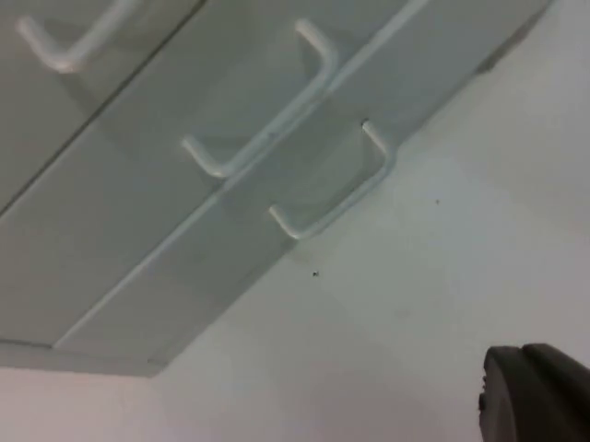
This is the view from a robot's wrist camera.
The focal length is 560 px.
<question>Straight-line distance, point (127, 284) to the handles @ (348, 204) (millimetres)? Leave out the unit.</question>
<answer>127</answer>
<question>How distant is point (536, 45) from point (371, 199) (millimetres)? Leave out the unit.</question>
<answer>126</answer>
<question>Which is nearer to the camera, would you say: point (86, 75) or the handles @ (348, 204)?</question>
<answer>point (86, 75)</answer>
<question>What's the depth to point (127, 284) (millimetres)? Leave out the unit.</question>
<answer>280</answer>
<question>Tell me how far into the scene point (157, 67) sits, measured from the camera. In millimetres, please. Leave out the unit.</question>
<answer>199</answer>
<question>How far away does point (294, 93) sit from the point where this was shot (millimetres)? Leave out the unit.</question>
<answer>248</answer>
<question>I need the actual distance from point (479, 381) to point (157, 67), not the on-screen one. In millimetres, please. Leave out the unit.</question>
<answer>211</answer>
